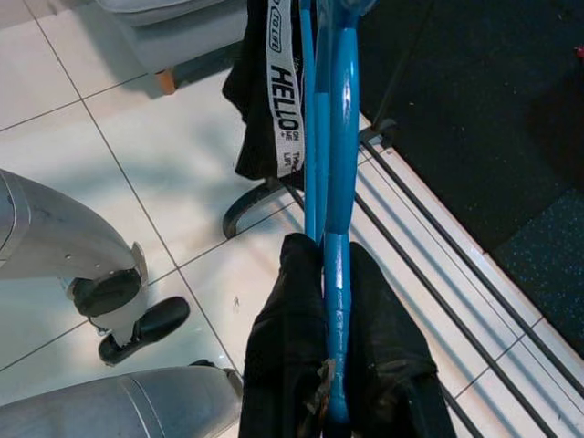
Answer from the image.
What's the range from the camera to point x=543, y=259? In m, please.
I'd estimate 0.850 metres.
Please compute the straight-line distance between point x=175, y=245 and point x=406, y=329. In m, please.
~0.798 metres
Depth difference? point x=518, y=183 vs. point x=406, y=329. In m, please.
It's 0.862 metres farther away.
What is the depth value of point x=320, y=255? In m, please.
Its depth is about 0.087 metres.
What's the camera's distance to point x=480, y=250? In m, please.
Point x=480, y=250 sits about 0.858 metres away.
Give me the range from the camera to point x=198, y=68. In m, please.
It's about 1.028 metres away.
